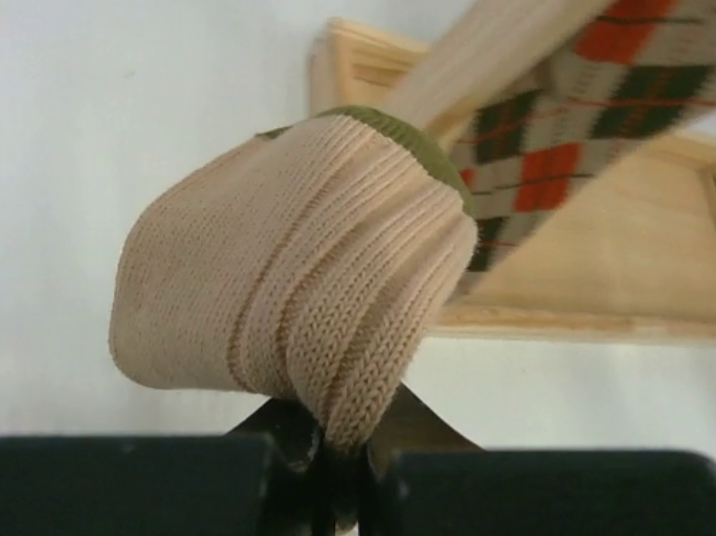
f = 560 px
The estimated depth of pixel 328,371 from the camera is 8.5 centimeters.
The range from the camera to pixel 32,425 is 31.1 centimeters.
Out of pixel 241,348 and pixel 74,244, the one further from the camera is pixel 74,244.
Pixel 546,369 lies at roughly 49.9 centimeters from the camera.
From where the picture was taken, pixel 405,117 is about 34.4 centimeters away.
Pixel 100,167 sits 36.8 centimeters from the camera.
In the real scene, pixel 405,117 and pixel 74,244 are separated by 22.2 centimeters, point to point.
